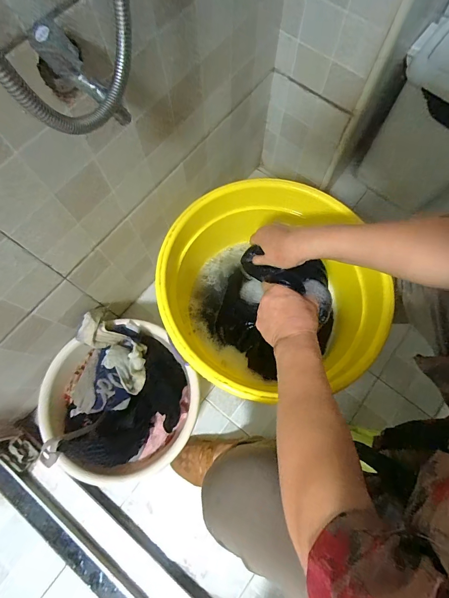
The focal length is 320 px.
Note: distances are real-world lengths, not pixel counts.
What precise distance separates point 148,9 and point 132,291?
0.531 metres

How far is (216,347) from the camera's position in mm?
628

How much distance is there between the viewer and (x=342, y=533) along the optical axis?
0.718ft

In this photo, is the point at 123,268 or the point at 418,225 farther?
the point at 123,268

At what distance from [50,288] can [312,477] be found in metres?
0.471

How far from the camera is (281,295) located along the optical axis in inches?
17.15

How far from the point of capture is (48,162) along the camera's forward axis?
1.228ft

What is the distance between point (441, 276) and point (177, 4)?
450mm

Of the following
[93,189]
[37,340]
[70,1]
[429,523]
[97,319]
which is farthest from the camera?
[97,319]

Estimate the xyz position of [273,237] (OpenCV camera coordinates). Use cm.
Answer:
(6.9, -8.7, 45.0)

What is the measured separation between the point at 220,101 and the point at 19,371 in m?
0.620

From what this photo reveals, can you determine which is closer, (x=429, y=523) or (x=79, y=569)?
(x=429, y=523)

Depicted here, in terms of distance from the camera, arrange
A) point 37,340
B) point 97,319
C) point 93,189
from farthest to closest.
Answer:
point 97,319
point 37,340
point 93,189

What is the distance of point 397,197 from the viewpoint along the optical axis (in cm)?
90.4

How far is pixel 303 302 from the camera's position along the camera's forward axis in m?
0.430

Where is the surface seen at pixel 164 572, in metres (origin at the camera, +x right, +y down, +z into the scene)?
(-0.117, 0.538, 0.627)

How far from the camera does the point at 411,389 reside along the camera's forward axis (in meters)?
0.754

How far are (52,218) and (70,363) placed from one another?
37.8 centimetres

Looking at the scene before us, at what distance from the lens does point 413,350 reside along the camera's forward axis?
0.763m

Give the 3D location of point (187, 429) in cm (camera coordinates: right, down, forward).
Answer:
(-7.3, 25.9, 63.4)

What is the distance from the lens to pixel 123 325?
68.7 cm

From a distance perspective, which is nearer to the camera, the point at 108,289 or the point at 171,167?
the point at 171,167

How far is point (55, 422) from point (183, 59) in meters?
0.680
